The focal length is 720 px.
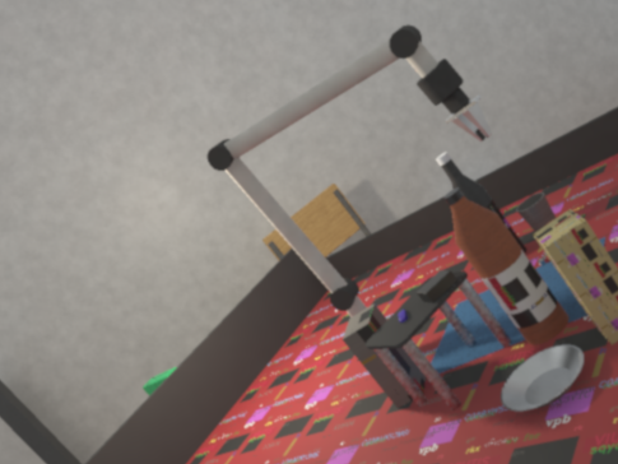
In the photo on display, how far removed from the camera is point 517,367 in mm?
1171

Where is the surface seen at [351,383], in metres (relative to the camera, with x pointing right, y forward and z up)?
(0.099, 1.683, -0.358)

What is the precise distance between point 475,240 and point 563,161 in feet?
2.671

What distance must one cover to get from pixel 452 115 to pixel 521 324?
42.3cm

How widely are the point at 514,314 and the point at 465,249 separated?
0.149 m

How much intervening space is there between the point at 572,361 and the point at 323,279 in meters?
0.622

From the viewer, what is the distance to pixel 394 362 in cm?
132.4

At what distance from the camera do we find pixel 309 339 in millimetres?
2218

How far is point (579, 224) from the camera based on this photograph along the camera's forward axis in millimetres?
1041

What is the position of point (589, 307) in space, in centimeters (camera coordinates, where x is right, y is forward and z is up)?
(43.3, 107.0, -11.7)

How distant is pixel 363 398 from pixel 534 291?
1.687 ft

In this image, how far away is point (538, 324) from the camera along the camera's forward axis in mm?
1218

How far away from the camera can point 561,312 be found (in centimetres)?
122.9

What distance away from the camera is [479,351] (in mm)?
1369

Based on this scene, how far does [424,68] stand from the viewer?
132.7 cm

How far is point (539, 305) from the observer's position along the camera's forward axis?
1.210 metres

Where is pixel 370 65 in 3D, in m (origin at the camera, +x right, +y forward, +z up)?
(0.116, 1.356, 0.313)
